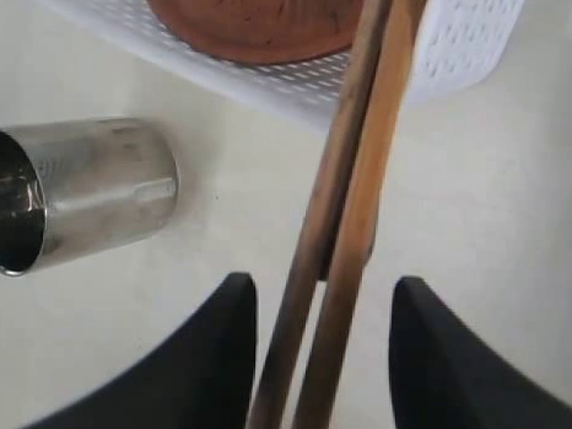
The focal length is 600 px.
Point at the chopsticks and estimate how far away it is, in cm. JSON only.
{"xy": [365, 141], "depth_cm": 14.0}
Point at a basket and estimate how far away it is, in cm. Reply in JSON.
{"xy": [481, 6], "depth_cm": 17.2}
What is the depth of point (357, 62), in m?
0.147
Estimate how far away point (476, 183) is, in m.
0.229
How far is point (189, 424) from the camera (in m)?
0.066
